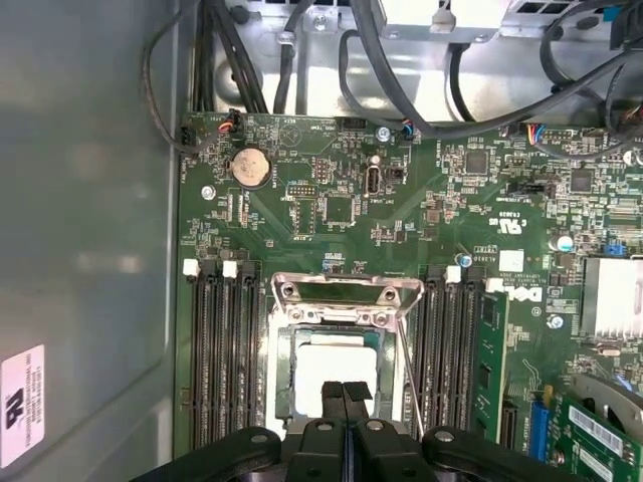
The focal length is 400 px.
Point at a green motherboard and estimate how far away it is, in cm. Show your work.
Position in the image: (496, 223)
Edges: (177, 284), (584, 284)
Apparent span = 584 - 177 = 407 px
Actual span ≈ 22.7 cm
Distance = focal length * actual span / apparent span = 400 * 22.7 / 407 = 22.3 cm
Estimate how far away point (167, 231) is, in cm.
21.3
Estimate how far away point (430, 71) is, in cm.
22.9
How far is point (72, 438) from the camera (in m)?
0.14
